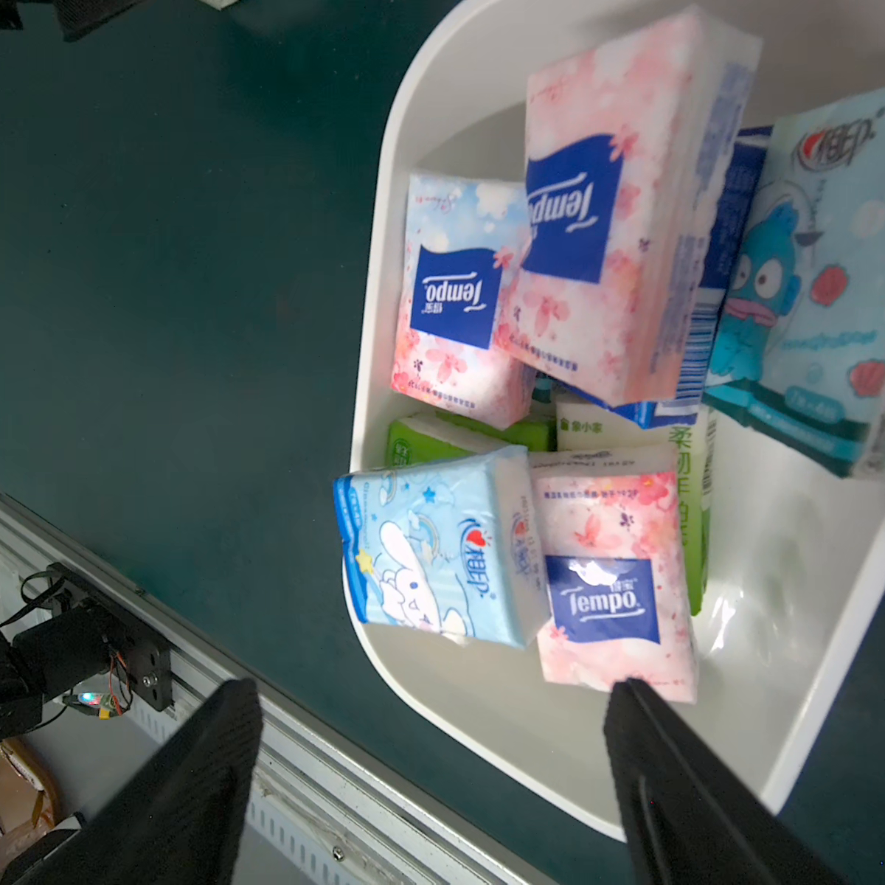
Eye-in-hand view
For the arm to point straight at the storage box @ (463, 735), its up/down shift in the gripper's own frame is 4.1 in down.
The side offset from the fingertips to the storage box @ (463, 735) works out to 0.5 in right.
